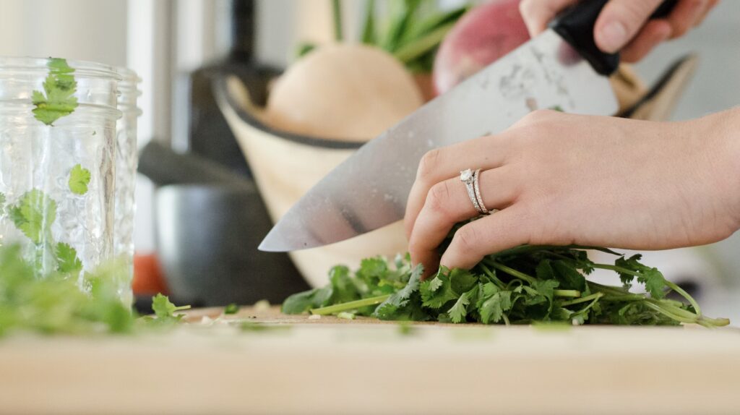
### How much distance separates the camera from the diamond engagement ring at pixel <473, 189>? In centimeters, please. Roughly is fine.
Estimated at 48 cm.

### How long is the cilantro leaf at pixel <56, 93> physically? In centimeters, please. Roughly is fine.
Around 3 cm long.

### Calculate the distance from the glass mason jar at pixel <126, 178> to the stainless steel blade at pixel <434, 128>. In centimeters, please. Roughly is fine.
About 15 cm apart.

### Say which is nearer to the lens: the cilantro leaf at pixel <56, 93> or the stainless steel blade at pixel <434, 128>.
The cilantro leaf.

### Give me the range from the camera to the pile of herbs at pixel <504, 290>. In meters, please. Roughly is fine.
I'd estimate 0.48 m.

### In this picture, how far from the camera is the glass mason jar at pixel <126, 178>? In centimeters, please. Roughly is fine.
Maybe 54 cm.

